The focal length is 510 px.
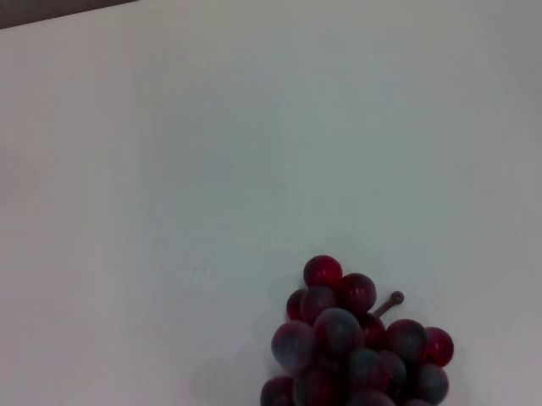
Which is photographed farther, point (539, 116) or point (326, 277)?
point (539, 116)

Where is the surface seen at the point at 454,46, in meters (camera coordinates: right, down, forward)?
(0.115, -0.097, 0.316)

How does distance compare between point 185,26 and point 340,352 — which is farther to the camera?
point 185,26

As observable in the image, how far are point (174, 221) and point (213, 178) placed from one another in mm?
32

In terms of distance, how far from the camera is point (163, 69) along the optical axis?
312mm

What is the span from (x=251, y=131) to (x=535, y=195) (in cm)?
15.7

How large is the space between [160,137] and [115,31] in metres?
0.081

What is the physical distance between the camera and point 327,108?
0.300 meters

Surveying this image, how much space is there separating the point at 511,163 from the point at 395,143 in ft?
0.208

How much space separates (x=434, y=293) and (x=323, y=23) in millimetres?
177

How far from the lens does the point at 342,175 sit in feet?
0.931

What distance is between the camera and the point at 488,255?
0.265 m

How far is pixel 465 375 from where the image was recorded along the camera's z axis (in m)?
0.242

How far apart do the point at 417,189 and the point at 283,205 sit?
0.073m

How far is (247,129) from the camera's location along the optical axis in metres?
0.296

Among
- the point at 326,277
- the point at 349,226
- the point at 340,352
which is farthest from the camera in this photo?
the point at 349,226

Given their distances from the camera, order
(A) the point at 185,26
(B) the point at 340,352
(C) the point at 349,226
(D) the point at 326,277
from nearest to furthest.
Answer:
(B) the point at 340,352
(D) the point at 326,277
(C) the point at 349,226
(A) the point at 185,26

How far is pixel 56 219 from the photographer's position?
28.0 centimetres

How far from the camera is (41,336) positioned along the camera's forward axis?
0.844 feet

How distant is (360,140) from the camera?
0.292m

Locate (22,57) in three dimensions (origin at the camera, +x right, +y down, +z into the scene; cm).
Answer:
(-14.8, -9.1, 31.8)

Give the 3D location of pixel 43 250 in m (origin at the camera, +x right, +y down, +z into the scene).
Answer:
(-0.117, 0.024, 0.274)
